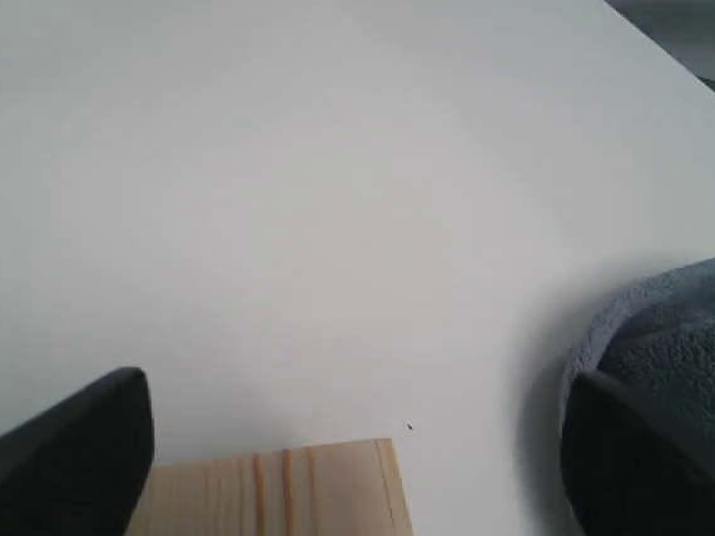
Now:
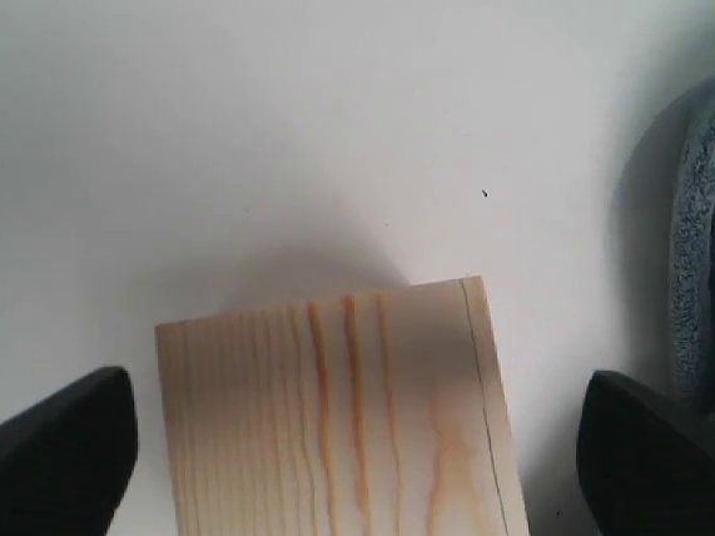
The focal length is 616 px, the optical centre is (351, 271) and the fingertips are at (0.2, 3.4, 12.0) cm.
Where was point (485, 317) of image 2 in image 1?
[394, 466]
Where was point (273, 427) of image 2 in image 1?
out of view
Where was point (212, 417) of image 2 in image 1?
out of view
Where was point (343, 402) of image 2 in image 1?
out of view
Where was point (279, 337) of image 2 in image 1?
[228, 482]
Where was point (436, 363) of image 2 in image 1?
[355, 503]
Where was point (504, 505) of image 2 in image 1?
out of view
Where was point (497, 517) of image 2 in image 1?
out of view
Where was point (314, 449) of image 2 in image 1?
out of view
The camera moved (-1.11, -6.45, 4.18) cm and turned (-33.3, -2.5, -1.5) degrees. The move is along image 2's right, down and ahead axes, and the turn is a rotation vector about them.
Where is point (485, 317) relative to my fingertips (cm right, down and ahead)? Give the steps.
Match in image 1: (394, 466)
Lens distortion: small
With the camera's turn undone = (394, 466) rotated by (33.3, 2.5, 1.5) degrees = (421, 99)
Disparity in y = 99 − 317 = -218 px
Pixels from centre = 99 − 271 = -172 px
Depth = (focal length × move down − pixels from centre × move ahead) / disparity = (616 × (-6.45) − (-172) × 4.18) / (-218) = (-3973.2 − (-718.96)) / (-218) = -3254.24 / (-218) = 14.9 cm
Right of the camera = (x − centre x) × depth / focal length = (485 − 351) × 14.9 / 616 = 3.2 cm
Down from the camera = (y − centre y) × depth / focal length = (317 − 271) × 14.9 / 616 = 1.1 cm
From the fingertips = (right, down, depth) − fingertips = (3.2, 1.1, 14.9) − (0.2, 3.4, 12.0) = (3.0, -2.3, 2.9) cm
Between the fingers? no
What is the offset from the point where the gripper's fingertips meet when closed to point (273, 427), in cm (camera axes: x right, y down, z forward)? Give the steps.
Match in image 1: out of view, so can't triangulate
Depth ≈ 14.3 cm
Right of the camera = (x − centre x) × depth / focal length = (273 − 351) × 14.3 / 616 = -1.8 cm
Down from the camera = (y − centre y) × depth / focal length = (427 − 271) × 14.3 / 616 = 3.6 cm
From the fingertips = (right, down, depth) − fingertips = (-1.8, 3.6, 14.3) − (0.2, 3.4, 12.0) = (-2.0, 0.2, 2.3) cm
Between the fingers? no
